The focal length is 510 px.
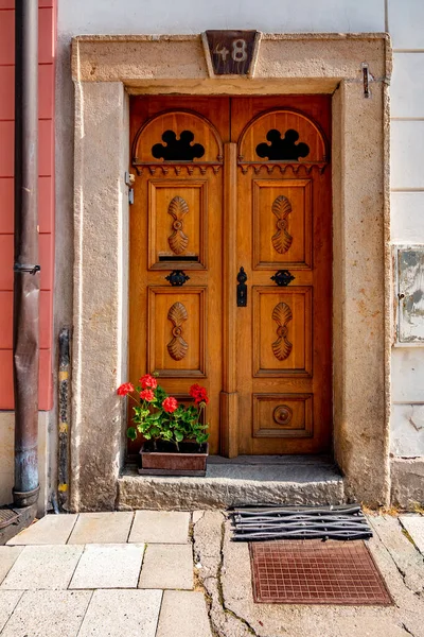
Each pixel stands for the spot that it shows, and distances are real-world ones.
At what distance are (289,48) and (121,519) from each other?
3329 mm

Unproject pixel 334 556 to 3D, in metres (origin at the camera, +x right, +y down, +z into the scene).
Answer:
(0.71, 1.37, 2.92)

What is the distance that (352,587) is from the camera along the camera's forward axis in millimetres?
2639

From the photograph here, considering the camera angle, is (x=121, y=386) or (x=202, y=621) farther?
(x=121, y=386)

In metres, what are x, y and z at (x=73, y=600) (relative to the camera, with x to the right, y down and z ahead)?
(-0.68, 1.39, 2.50)

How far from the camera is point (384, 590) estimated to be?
2613 millimetres

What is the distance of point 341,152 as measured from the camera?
11.5 ft

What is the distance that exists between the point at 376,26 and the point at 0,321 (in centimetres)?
326

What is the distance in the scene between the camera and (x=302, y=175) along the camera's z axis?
12.5 ft

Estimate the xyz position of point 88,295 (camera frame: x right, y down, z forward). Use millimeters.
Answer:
(-846, -156, 3471)

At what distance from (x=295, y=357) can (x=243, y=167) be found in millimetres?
1486

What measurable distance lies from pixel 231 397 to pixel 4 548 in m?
1.76

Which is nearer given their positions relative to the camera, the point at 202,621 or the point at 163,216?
the point at 202,621

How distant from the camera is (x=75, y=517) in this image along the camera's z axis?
3.37 m

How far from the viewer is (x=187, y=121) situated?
3824 mm

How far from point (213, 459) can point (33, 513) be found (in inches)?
50.9

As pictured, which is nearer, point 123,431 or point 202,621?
point 202,621

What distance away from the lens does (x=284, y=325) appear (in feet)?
12.6

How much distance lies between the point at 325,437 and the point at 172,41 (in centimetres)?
304

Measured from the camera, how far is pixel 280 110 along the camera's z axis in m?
3.79

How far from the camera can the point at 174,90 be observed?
12.0 feet
